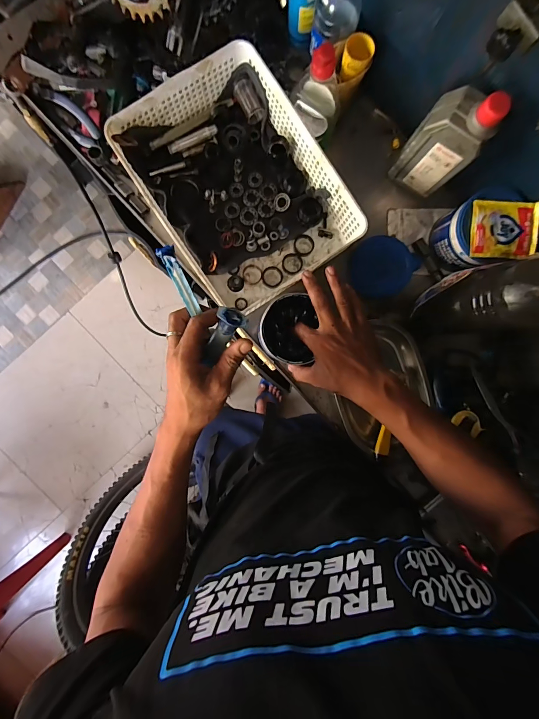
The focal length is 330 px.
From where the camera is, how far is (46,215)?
133.6 centimetres

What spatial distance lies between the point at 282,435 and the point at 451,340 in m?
0.348

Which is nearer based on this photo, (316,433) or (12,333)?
(316,433)

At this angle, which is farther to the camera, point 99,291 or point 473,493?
point 99,291

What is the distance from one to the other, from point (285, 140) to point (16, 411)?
4.896ft

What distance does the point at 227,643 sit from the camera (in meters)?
0.203

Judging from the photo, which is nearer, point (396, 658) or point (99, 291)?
point (396, 658)

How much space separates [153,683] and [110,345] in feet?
4.393

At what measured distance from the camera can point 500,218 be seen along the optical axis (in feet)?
1.541

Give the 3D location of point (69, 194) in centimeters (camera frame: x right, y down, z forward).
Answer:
(-81.6, -67.3, 133.2)

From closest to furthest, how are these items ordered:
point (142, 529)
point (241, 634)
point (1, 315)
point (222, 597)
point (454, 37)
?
point (241, 634)
point (222, 597)
point (142, 529)
point (454, 37)
point (1, 315)

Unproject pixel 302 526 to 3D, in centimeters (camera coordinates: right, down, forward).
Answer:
(3.0, 15.4, 30.2)

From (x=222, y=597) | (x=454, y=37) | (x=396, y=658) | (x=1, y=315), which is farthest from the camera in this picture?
(x=1, y=315)

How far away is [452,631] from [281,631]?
101 mm

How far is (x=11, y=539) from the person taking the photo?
4.706 feet

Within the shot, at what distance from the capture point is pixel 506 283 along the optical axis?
350 millimetres

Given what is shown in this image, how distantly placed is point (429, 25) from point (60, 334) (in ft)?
4.798

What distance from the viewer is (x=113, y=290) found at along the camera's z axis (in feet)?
4.415

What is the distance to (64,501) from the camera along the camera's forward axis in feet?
4.436

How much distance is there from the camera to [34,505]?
4.518ft

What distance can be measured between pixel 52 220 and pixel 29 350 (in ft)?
1.781

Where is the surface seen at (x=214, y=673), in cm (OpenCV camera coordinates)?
(-3.2, 18.0, 18.8)

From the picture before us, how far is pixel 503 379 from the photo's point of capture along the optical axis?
552mm
